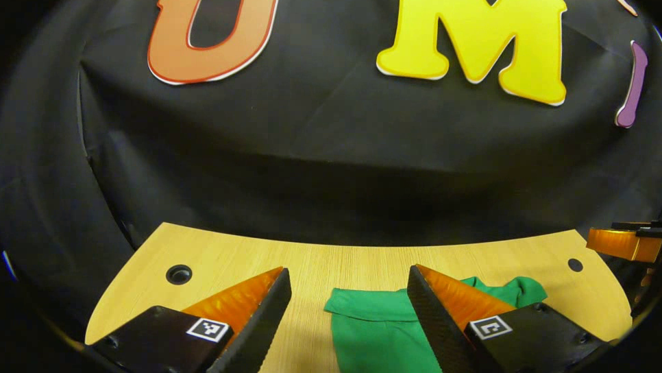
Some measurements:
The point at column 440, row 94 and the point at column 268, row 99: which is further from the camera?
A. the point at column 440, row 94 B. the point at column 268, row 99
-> B.
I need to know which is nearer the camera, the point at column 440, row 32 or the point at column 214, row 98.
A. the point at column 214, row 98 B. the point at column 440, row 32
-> B.
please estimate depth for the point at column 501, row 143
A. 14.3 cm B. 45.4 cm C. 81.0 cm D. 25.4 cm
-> D.
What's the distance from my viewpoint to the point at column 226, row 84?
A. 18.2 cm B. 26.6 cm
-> B.
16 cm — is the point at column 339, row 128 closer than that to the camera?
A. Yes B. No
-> B.
